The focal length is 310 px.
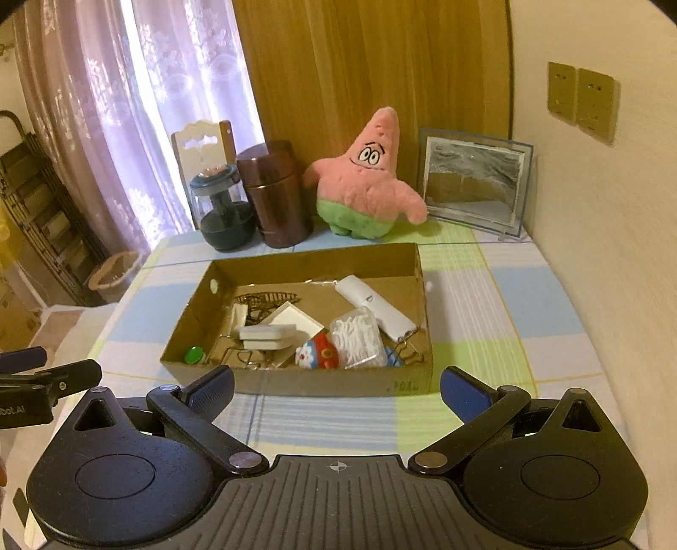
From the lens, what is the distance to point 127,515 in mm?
34

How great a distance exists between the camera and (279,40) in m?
0.431

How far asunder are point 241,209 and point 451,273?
0.423 metres

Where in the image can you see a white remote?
(375, 305)

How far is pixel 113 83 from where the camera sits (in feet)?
3.455

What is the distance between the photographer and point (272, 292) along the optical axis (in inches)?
20.36

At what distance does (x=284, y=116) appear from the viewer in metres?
0.540

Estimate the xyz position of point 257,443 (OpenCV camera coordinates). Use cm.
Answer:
(-9.5, 17.7, 33.3)

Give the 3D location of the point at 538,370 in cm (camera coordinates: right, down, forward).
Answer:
(25.2, 9.9, 33.4)

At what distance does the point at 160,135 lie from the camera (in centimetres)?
129.0

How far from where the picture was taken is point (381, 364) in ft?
1.164

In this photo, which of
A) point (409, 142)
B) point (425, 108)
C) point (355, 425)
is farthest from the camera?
point (409, 142)

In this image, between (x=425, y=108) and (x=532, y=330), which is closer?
(x=532, y=330)

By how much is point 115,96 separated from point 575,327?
6.560ft

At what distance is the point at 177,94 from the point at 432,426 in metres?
1.652

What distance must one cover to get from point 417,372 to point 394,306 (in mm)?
155

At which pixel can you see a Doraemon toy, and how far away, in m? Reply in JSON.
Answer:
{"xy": [317, 356], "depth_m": 0.338}

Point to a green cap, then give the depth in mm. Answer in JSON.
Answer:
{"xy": [194, 354], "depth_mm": 402}

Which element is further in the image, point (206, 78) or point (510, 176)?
point (206, 78)

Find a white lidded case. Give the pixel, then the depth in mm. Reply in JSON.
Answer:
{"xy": [267, 336], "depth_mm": 376}

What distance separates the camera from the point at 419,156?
571 millimetres

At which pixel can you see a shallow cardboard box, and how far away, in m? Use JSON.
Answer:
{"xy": [296, 383], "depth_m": 0.346}
